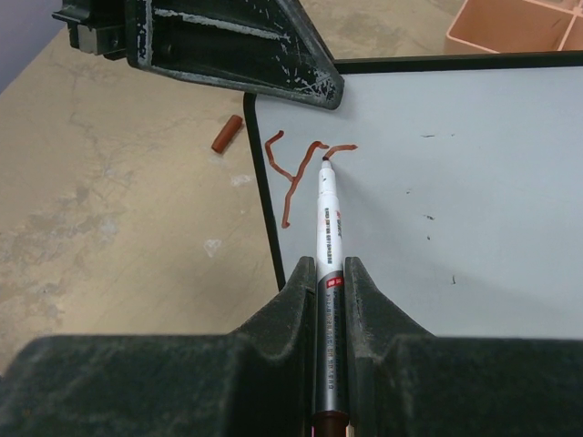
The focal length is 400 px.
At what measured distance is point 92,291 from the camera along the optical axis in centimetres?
37.5

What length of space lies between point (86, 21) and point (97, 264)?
0.928 ft

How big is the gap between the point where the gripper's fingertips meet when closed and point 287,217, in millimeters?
80

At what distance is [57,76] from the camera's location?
0.490 meters

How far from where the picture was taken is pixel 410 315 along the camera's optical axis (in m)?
0.247

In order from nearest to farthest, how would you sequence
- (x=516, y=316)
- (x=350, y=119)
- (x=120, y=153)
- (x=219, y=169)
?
(x=350, y=119) → (x=516, y=316) → (x=219, y=169) → (x=120, y=153)

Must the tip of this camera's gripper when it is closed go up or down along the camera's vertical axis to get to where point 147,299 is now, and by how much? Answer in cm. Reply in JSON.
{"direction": "down", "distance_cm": 5.3}

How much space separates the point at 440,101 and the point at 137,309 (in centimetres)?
30.5

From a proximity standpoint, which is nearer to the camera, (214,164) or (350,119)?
(350,119)

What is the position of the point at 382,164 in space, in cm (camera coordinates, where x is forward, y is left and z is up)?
(19.5, -4.6, 2.7)

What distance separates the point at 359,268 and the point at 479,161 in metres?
0.098

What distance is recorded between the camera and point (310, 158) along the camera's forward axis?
20.1 centimetres

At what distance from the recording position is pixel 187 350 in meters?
0.035

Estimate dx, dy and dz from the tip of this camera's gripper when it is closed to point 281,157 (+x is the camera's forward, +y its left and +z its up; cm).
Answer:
(5.5, 2.0, 4.9)

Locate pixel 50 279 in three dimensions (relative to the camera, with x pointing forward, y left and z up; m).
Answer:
(0.388, 0.221, -0.057)

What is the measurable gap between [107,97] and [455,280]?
418 mm

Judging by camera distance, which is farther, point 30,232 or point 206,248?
point 30,232

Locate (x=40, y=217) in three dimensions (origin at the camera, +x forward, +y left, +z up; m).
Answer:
(0.418, 0.246, 0.001)

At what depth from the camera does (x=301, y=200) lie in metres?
0.216

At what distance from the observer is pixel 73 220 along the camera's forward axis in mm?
409

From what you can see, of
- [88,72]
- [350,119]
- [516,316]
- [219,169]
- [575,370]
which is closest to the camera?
[575,370]

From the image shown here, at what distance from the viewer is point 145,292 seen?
1.195ft

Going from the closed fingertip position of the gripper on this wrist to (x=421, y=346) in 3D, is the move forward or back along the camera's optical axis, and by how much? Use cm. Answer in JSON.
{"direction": "back", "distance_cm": 11.6}

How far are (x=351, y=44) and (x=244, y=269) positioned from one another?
0.267 m

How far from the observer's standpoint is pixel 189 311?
0.349m

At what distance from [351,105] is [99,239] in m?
0.306

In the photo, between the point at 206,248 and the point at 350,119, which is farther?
the point at 206,248
